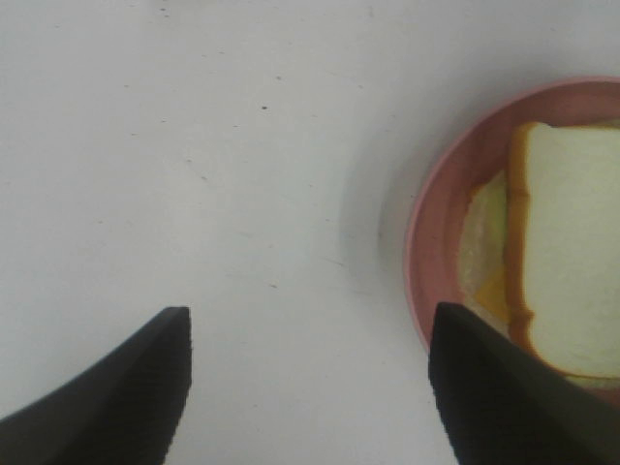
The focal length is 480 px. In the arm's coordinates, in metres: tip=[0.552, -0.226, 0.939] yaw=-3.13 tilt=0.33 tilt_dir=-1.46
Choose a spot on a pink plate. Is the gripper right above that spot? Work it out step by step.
Pink plate: at (421, 263)
Going straight down, the gripper lands at: (312, 254)
Gap right in the picture ≈ 0.065 m
Gap up in the picture ≈ -0.003 m
Picture right, in the arm's axes = (cos(yaw), sin(yaw)) = (cos(-3.13), sin(-3.13)) = (-1.000, -0.012)
Picture up, in the arm's axes = (-sin(yaw), cos(yaw)) = (0.012, -1.000)
Move = gap right × picture right + gap up × picture up = 0.065 × (-1.000, -0.012) + (-0.003) × (0.012, -1.000) = (-0.065, 0.002) m
New position = tip + move = (0.552, -0.226) + (-0.065, 0.002) = (0.487, -0.224) m
Distance to move = √((-0.065)² + 0.002²) = 0.065 m
Lined up (within 0.02 m)? 0.065 ≥ 0.02, so no
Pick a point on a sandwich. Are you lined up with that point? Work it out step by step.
Sandwich: at (572, 252)
Going straight down, the gripper lands at: (312, 254)
Gap right in the picture ≈ 0.131 m
Gap up in the picture ≈ 0.009 m
Picture right, in the arm's axes = (cos(yaw), sin(yaw)) = (cos(-3.13), sin(-3.13)) = (-1.000, -0.012)
Picture up, in the arm's axes = (-sin(yaw), cos(yaw)) = (0.012, -1.000)
Move = gap right × picture right + gap up × picture up = 0.131 × (-1.000, -0.012) + 0.009 × (0.012, -1.000) = (-0.131, -0.011) m
New position = tip + move = (0.552, -0.226) + (-0.131, -0.011) = (0.421, -0.237) m
Distance to move = √((-0.131)² + (-0.011)²) = 0.131 m
Lined up (within 0.02 m)? 0.131 ≥ 0.02, so no
